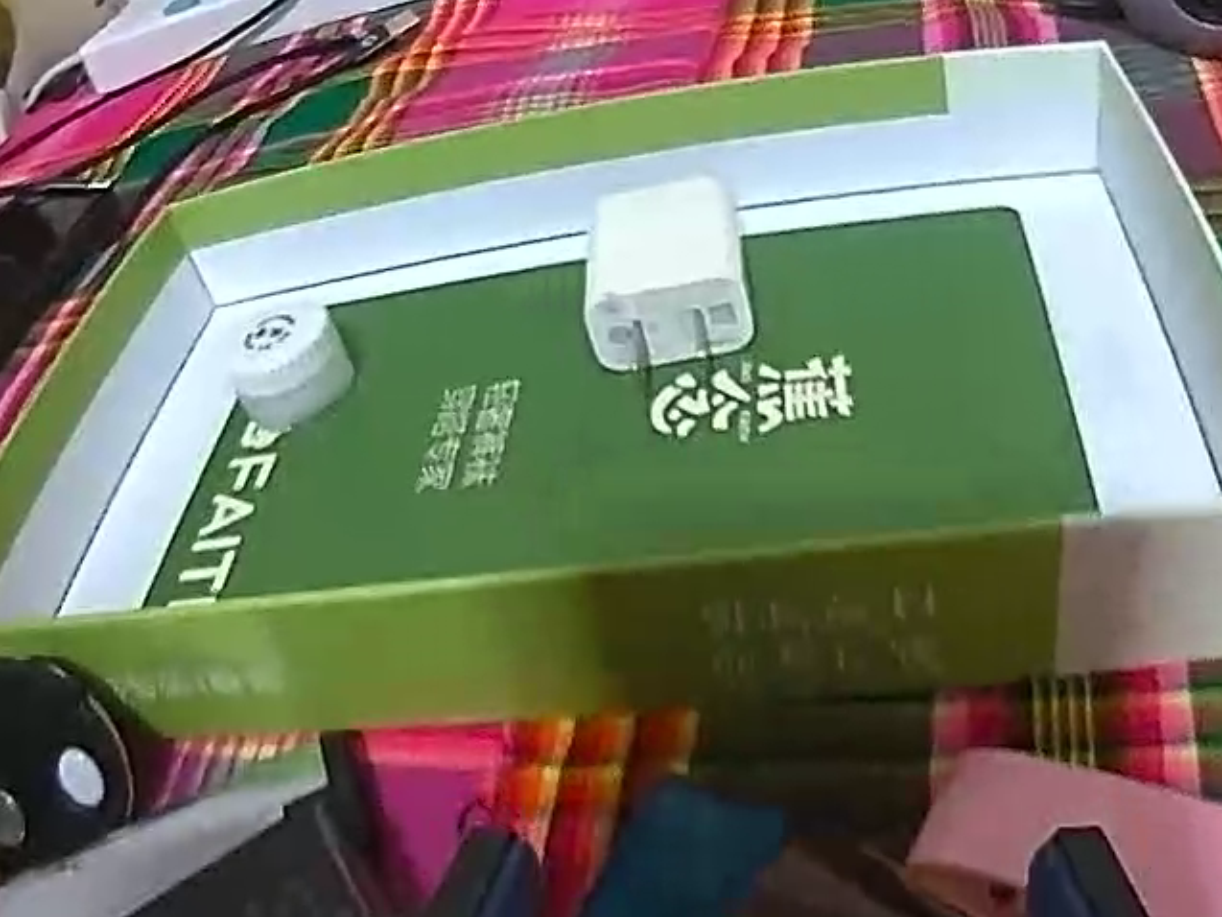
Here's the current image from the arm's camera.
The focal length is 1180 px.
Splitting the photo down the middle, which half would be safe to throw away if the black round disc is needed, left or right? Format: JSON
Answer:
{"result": "right"}
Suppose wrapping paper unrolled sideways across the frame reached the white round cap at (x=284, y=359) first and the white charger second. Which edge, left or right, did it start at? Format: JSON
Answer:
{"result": "left"}
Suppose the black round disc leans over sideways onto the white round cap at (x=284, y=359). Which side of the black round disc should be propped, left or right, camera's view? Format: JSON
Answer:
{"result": "right"}
